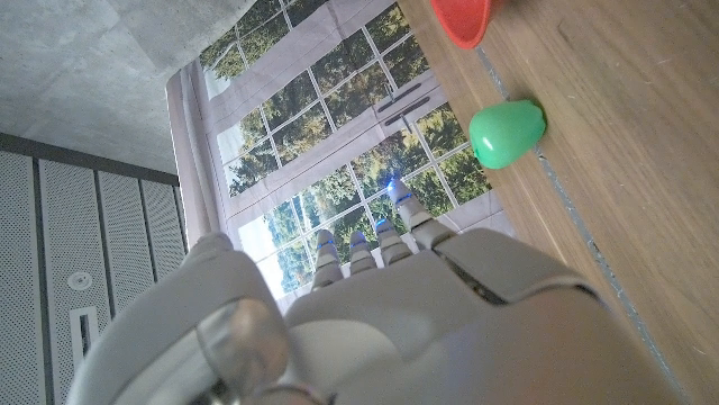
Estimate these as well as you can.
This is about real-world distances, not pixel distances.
Report the point-to-point distance between point x=467, y=108 and point x=110, y=174. Answer: About 169.4 cm
Which is closer to the camera if you compare point x=467, y=108 and point x=109, y=185? Answer: Point x=467, y=108
Compare the depth of point x=357, y=81 and point x=460, y=186; which is closer to the camera? Answer: Point x=460, y=186
